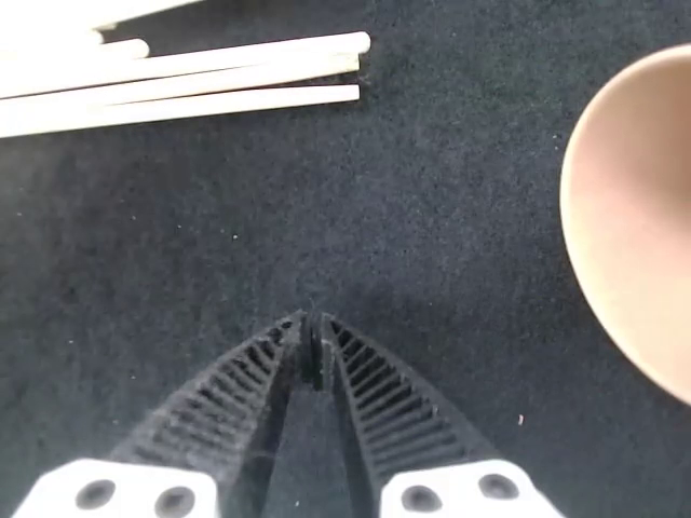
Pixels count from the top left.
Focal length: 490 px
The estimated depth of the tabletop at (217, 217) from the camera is 148 millimeters.
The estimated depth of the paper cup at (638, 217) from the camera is 131 millimeters.
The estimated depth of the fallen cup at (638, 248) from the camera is 132 millimeters.
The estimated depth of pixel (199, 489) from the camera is 73 millimeters.
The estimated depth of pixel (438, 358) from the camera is 139 millimeters.
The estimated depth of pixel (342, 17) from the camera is 150 millimeters.
